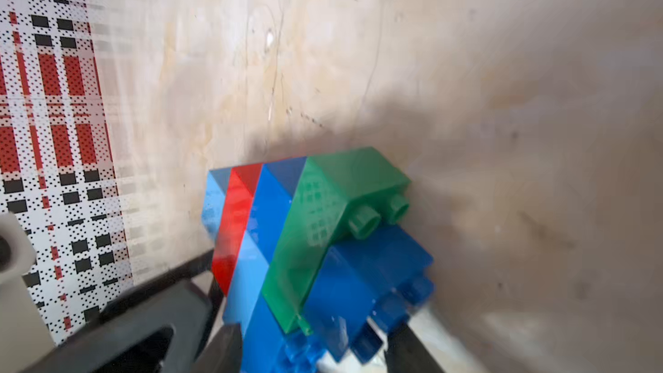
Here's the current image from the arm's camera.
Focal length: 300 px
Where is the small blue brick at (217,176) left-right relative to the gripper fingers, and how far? 1.9 inches to the left
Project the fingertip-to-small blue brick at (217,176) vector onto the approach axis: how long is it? 2.9 inches
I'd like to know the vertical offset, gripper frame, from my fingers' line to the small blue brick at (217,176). 0.7 inches up
